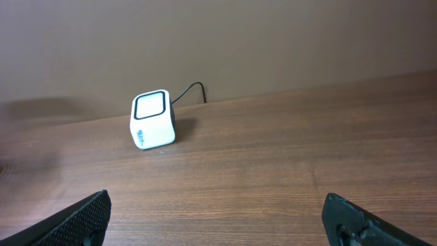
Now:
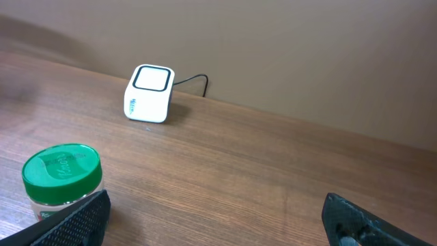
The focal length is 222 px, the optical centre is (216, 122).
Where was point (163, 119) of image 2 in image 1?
[173, 138]
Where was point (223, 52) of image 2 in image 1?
[206, 54]
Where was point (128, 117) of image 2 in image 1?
[141, 148]
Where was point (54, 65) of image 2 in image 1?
[66, 127]
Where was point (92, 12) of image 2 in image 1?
[79, 67]
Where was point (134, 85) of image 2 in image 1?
[136, 117]
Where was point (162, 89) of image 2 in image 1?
[162, 111]
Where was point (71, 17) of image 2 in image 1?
[63, 79]
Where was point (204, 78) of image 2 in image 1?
[198, 85]
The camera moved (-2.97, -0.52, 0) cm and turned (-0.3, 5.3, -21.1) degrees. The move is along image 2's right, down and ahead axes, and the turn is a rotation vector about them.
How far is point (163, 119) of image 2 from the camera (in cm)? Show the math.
Match in image 1: (173, 138)
Lens distortion: small
Corrected for the turn = (173, 138) rotated by (0.3, -5.3, 21.1) degrees = (149, 116)
Shift in x = 149 - 163 = -14 px
Pixels from centre = 149 - 216 = -67 px
Depth = (focal length · move right - pixels from centre · move ahead) / shift = (222 · (-2.97) - (-67) · 0) / (-14) = (-659.34 - 0) / (-14) = -659.34 / (-14) = 47.1 cm
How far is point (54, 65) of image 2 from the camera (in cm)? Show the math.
Match in image 1: (66, 127)
Lens distortion: small
Corrected for the turn = (66, 127) rotated by (0.3, -5.3, 21.1) degrees = (44, 64)
Shift in x = 44 - 54 = -10 px
Pixels from centre = 44 - 216 = -172 px
Depth = (focal length · move right - pixels from centre · move ahead) / shift = (222 · (-2.97) - (-172) · 0) / (-10) = (-659.34 - 0) / (-10) = -659.34 / (-10) = 65.9 cm
